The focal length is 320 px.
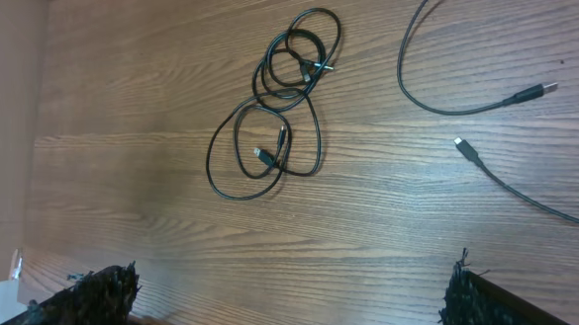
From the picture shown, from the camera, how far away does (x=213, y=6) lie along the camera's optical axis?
1.930 feet

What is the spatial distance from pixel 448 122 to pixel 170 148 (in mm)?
471

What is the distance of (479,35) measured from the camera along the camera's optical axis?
375mm

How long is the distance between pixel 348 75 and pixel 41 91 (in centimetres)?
87.0

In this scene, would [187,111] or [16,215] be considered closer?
[187,111]

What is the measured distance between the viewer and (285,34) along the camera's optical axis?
1.648 feet

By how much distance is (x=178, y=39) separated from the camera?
62.4 cm

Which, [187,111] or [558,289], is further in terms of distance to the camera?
[187,111]

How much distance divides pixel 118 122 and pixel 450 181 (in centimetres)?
65.0

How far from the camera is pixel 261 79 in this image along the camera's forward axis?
0.51 m

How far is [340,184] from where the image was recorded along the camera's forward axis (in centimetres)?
44.0

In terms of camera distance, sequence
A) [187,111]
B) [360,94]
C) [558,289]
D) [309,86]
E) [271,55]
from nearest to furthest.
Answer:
[558,289], [360,94], [309,86], [271,55], [187,111]

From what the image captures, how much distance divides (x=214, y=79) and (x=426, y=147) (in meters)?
0.37

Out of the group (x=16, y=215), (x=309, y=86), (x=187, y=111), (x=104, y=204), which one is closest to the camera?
(x=309, y=86)

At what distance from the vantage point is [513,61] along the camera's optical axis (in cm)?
35.6

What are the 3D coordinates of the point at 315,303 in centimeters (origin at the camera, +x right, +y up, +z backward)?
(3.6, -19.6, -44.2)

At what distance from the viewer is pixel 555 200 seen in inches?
12.84

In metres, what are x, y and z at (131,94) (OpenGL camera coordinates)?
(-0.334, 0.144, -0.680)

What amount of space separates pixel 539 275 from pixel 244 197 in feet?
1.27

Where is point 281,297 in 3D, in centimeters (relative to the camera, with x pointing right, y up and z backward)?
(-1.1, -19.9, -46.7)

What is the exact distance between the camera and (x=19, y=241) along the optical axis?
2.755 feet

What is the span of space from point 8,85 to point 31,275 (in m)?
0.48

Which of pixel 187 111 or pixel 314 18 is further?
pixel 187 111
